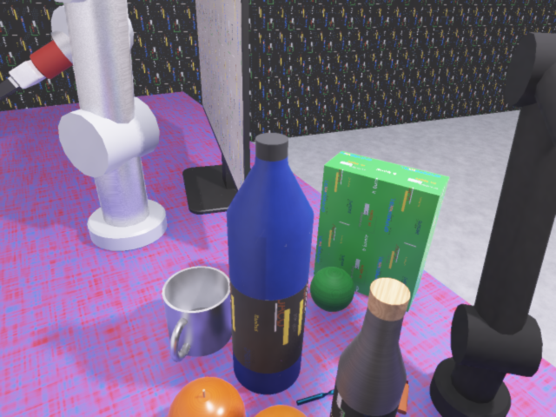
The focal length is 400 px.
Q: How far is the bottle @ (268, 269) away from the mug @ (199, 324)?
A: 16.9 cm
Q: How far is pixel (212, 164) away from pixel (428, 289)?
A: 62.7 cm
Q: How far is pixel (388, 407) away from pixel (433, 354)?
A: 23.3 cm
Q: How far is pixel (420, 241) away from pixel (273, 90)?
A: 243.6 cm
Q: Which has the larger distance to the camera, the mug @ (199, 324) or the bottle @ (268, 269)?
A: the mug
Q: What is the depth value of pixel (273, 90)?
A: 280.2 cm
Q: What's the distance from my viewpoint to pixel (420, 241)?
A: 54.1 cm
Q: Depth estimate for pixel (293, 90), please.
A: 285.9 cm
